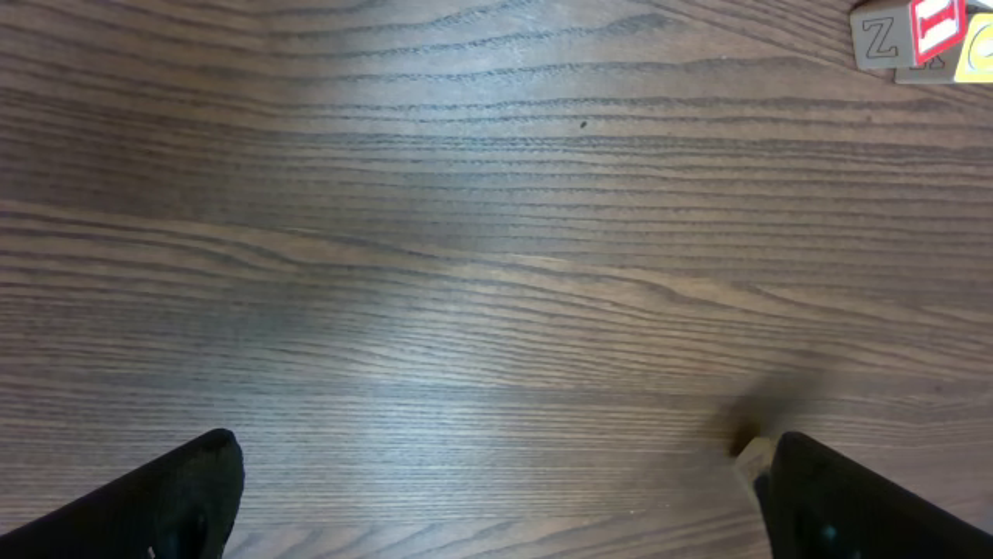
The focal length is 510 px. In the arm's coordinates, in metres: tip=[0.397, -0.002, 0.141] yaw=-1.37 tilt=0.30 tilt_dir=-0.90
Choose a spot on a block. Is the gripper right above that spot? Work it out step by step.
Block: pixel (905, 30)
Spot straight below the gripper: (411, 253)
Error right in the image ≈ 0.225 m
Error up in the image ≈ 0.100 m
Image right, in the arm's axes = (cos(yaw), sin(yaw)) = (cos(-1.37), sin(-1.37)) = (0.199, -0.980)
Image up, in the arm's axes = (-sin(yaw), cos(yaw)) = (0.980, 0.199)
Move = error right × image right + error up × image up = 0.225 × (0.199, -0.980) + 0.100 × (0.980, 0.199) = (0.143, -0.201) m
Target = tip + move = (0.397, -0.002) + (0.143, -0.201) = (0.540, -0.203) m
Length of the move = √(0.143² + (-0.201)²) = 0.247 m
Lined up (within 0.02 m)? 0.247 ≥ 0.02, so no
